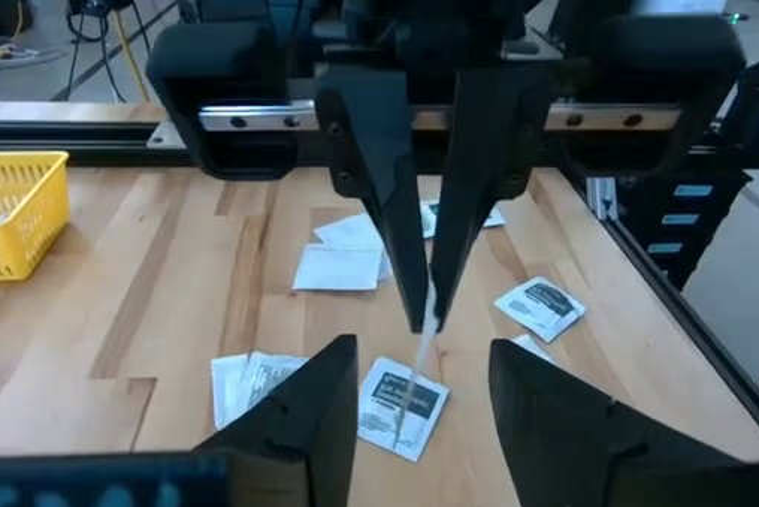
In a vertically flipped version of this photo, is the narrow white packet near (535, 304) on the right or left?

Right.

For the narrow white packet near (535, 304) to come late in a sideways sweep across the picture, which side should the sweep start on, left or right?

Left.

